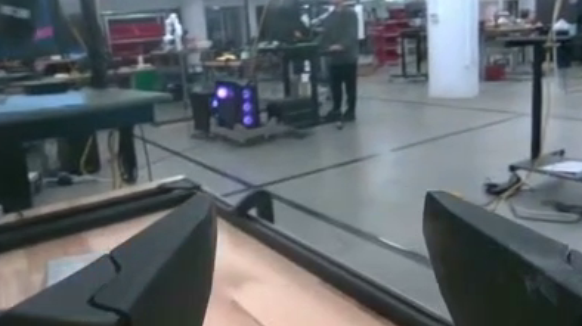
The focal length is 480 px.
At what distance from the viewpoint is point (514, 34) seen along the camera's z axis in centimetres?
308.1

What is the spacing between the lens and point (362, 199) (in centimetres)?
321.6

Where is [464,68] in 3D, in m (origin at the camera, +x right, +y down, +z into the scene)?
(1.991, -1.091, 5.497)

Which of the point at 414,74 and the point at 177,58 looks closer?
the point at 177,58

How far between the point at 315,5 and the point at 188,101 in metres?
1.903

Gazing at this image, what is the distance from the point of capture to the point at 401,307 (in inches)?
18.26

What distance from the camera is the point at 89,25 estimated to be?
1.465 meters

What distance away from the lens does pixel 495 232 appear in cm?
8.4

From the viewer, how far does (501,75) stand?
20.290ft

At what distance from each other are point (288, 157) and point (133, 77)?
2.406 metres

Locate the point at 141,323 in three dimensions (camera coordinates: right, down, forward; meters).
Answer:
(-0.020, 0.021, 0.063)

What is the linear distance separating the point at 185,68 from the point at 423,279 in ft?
13.389

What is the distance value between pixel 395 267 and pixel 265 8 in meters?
3.518

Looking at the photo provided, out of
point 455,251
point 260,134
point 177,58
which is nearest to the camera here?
point 455,251

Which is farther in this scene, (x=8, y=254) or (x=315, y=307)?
(x=8, y=254)

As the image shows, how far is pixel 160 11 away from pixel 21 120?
198.31 inches

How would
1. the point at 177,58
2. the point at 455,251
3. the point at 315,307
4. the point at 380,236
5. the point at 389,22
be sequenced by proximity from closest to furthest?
the point at 455,251 < the point at 315,307 < the point at 380,236 < the point at 177,58 < the point at 389,22

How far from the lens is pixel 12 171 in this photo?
101.7 centimetres

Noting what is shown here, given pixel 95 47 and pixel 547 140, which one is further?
pixel 547 140

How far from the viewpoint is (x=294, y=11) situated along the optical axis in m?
4.985

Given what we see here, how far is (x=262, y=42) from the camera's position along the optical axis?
4.993m

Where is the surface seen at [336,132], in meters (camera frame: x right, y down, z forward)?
(0.458, -0.325, 4.938)

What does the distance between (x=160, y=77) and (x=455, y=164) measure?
11.790 feet
